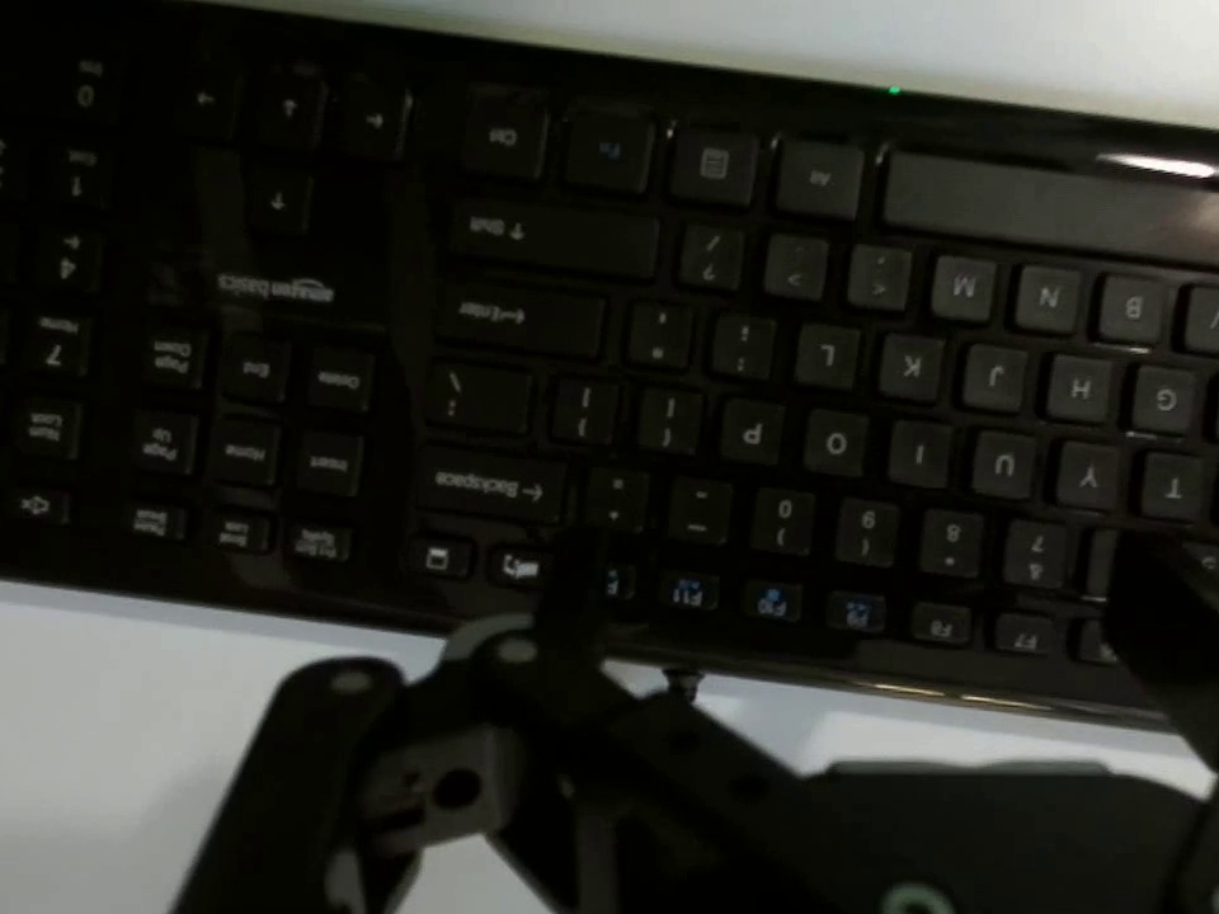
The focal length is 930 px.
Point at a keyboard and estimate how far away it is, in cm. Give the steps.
Location: (349, 300)
Endpoints: (629, 656), (699, 69)
Span in pixels = √((699 - 629)² + (656 - 69)²) = 591 px
Actual span ≈ 13.4 cm
Distance = focal length × actual span / span in pixels = 930 × 13.4 / 591 = 21.1 cm
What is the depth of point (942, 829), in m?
0.087
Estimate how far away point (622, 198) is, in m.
0.211
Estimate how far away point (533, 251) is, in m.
0.208
